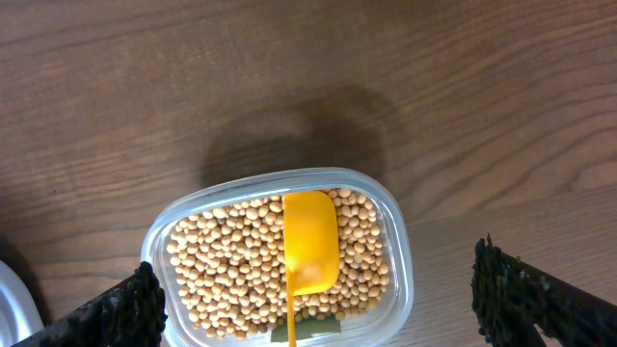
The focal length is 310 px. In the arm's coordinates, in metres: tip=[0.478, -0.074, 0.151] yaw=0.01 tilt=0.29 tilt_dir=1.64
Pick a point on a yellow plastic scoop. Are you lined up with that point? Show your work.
Yellow plastic scoop: pixel (309, 217)
Where the gripper would land: (309, 209)
Error right in the picture ≈ 0.000 m
Error up in the picture ≈ -0.005 m
Picture right, in the arm's axes = (cos(yaw), sin(yaw)) = (cos(0.01), sin(0.01)) = (1.000, 0.010)
Picture up, in the arm's axes = (-sin(yaw), cos(yaw)) = (-0.010, 1.000)
Move = error right × picture right + error up × picture up = 0.000 × (1.000, 0.010) + (-0.005) × (-0.010, 1.000) = (0.000, -0.005) m
Target = tip + move = (0.478, -0.074) + (0.000, -0.005) = (0.478, -0.079) m
Distance to move = √(0.000² + (-0.005)²) = 0.005 m
Lined up (within 0.02 m)? 0.005 < 0.02, so yes
